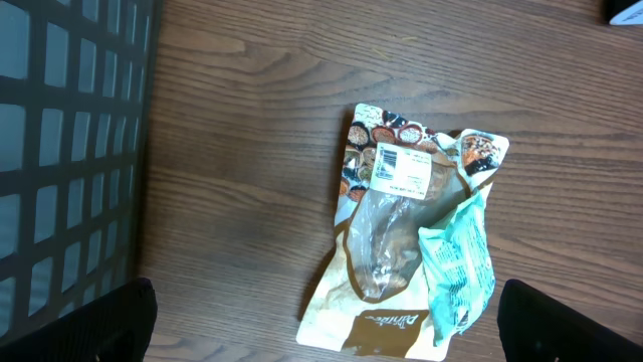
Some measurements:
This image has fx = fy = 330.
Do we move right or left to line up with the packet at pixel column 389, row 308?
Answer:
right
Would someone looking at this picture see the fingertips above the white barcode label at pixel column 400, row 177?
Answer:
no
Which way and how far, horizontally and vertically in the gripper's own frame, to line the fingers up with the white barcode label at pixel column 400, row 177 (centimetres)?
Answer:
6.5 cm to the right; 4.5 cm down
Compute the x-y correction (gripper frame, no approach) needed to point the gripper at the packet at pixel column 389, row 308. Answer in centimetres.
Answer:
6.1 cm to the right; 16.1 cm down
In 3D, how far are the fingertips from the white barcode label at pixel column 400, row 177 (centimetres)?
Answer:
19.5 cm
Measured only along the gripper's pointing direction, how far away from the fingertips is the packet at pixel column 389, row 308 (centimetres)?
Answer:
14.6 cm
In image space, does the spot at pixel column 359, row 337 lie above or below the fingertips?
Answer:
below
